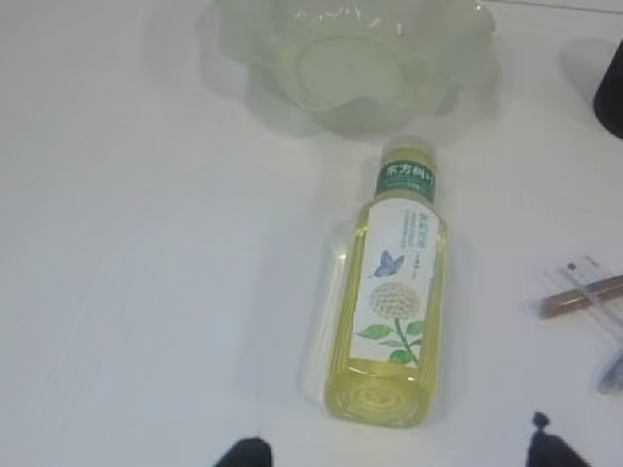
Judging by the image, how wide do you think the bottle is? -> Approximately 5.6 centimeters
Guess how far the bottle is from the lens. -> Approximately 37.8 centimeters
